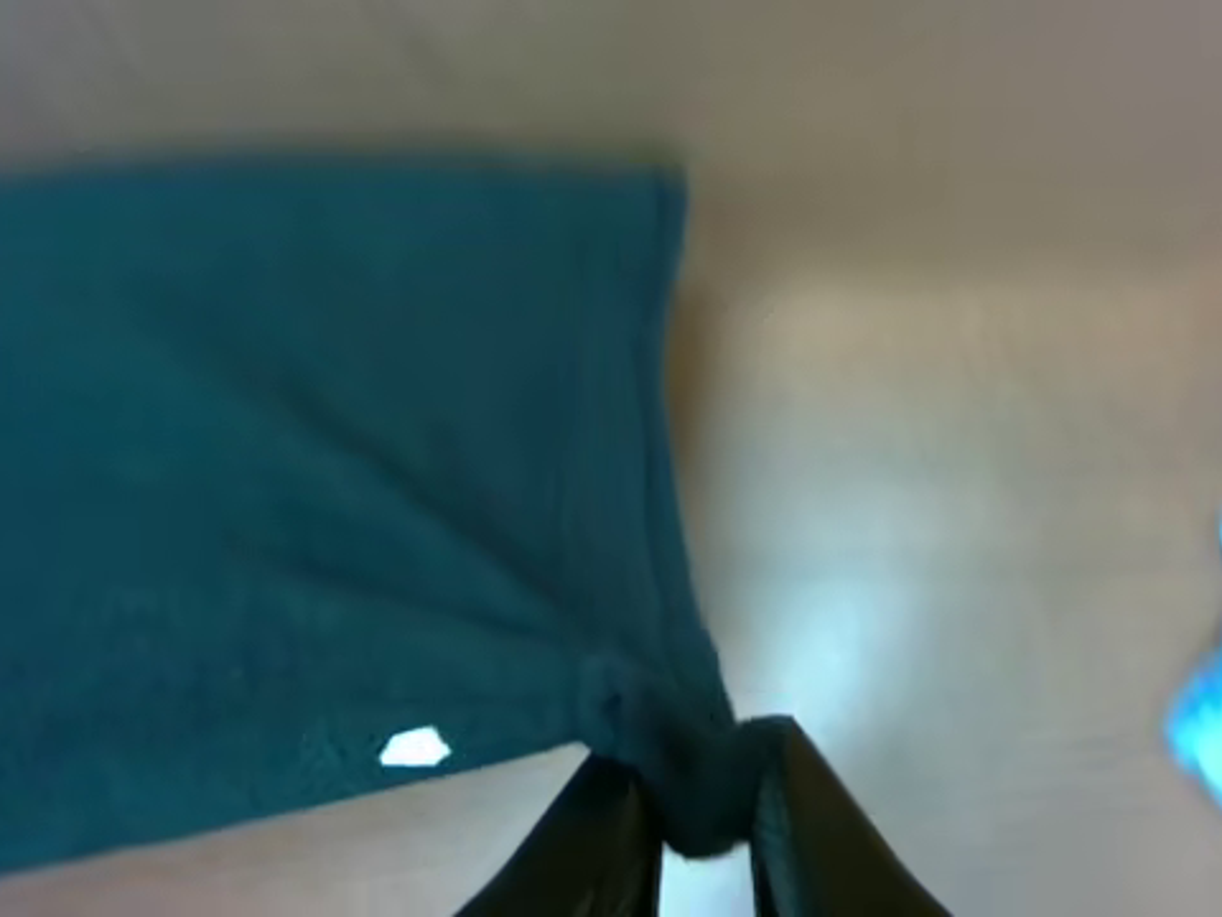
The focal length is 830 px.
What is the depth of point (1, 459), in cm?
39.9
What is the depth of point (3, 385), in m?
0.400
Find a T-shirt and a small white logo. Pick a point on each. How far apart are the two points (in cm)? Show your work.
T-shirt: pixel (253, 459), depth ~ 40.4 cm
Small white logo: pixel (413, 747), depth ~ 40.4 cm
Gap across the image ~ 16.2 cm
Depth gap = 40.4 - 40.4 = 0.0 cm
Straight-line distance = sqrt(gap across the image**2 + depth gap**2) = sqrt(16.2**2 + 0.0**2) = 16.2 cm
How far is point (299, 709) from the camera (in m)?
0.395
